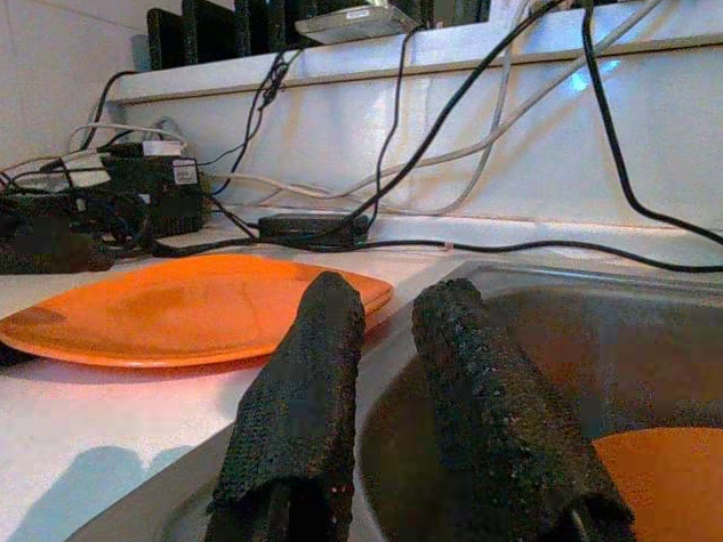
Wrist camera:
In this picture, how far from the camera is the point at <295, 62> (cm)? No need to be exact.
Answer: 57 cm
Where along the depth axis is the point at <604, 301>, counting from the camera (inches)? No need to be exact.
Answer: 15 in
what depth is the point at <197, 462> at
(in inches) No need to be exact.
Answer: 7 in
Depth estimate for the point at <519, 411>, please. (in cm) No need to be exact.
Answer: 6 cm
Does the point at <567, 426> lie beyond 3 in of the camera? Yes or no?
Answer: No
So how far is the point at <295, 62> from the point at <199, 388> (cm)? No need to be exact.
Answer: 47 cm
